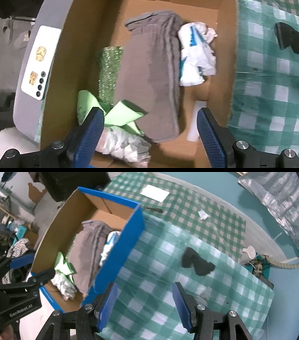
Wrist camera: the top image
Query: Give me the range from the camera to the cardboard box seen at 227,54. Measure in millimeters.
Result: 211mm
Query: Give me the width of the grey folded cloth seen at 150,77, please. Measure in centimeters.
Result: 9.3cm
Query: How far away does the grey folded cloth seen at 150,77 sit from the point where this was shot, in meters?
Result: 0.244m
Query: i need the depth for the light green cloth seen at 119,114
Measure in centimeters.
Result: 24.8cm
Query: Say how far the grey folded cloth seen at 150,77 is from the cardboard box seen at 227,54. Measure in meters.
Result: 0.110m
